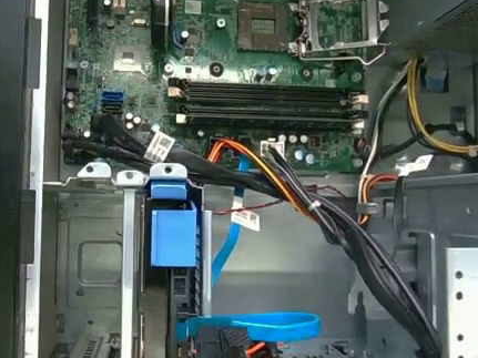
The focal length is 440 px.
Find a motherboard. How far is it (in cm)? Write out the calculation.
Pixel: (217, 19)
Endpoints: (67, 29), (373, 41)
Size in pixels = √((373 - 67)² + (41 - 29)²) = 306 px
True size ≈ 24.2 cm
Depth = focal length × true size / size in pixels = 440 × 24.2 / 306 = 34.8 cm
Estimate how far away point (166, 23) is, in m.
0.289
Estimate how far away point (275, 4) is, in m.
0.363
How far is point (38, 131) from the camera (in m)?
0.192
